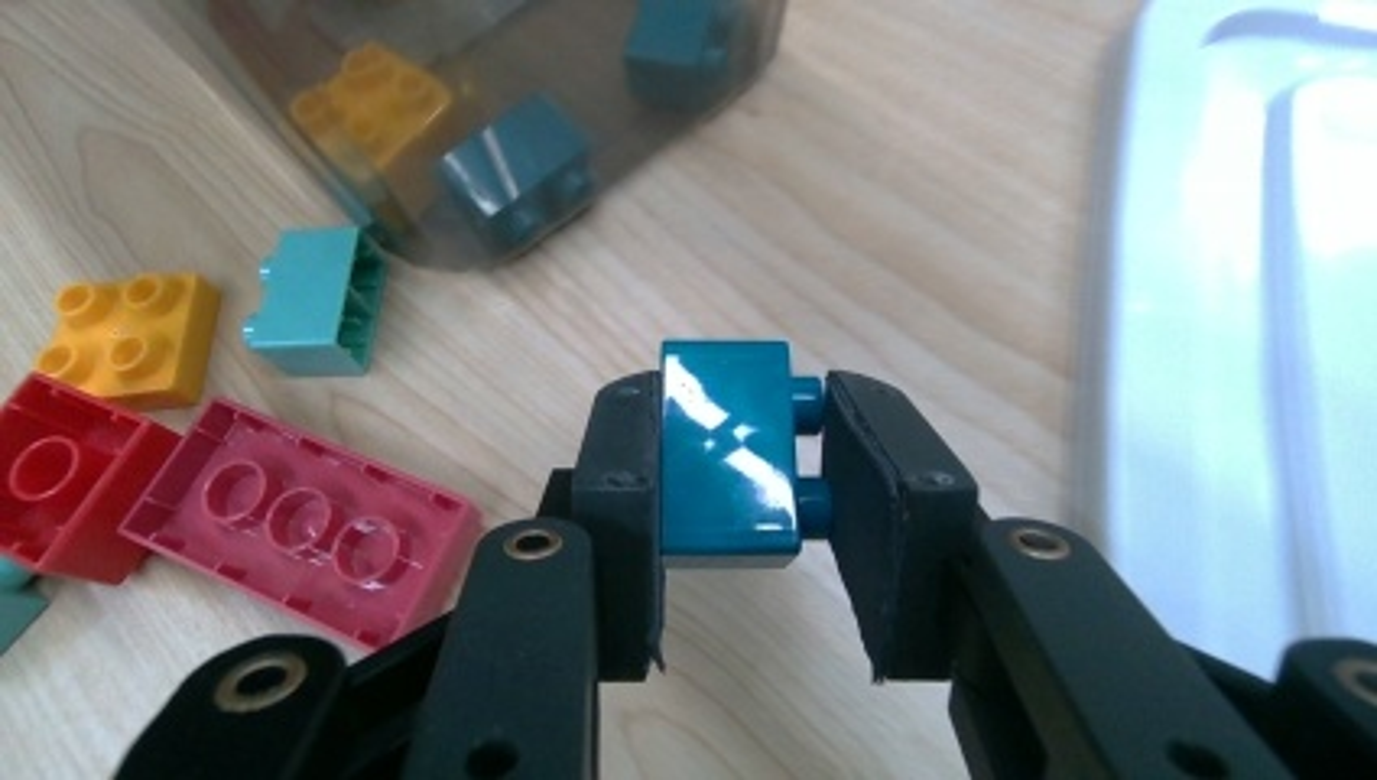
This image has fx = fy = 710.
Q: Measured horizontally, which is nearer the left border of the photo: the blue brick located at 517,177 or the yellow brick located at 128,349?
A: the yellow brick
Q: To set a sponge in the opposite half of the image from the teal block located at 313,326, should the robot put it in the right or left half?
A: right
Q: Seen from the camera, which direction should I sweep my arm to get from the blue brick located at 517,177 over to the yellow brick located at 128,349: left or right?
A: left
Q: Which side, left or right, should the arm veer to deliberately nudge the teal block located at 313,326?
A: left
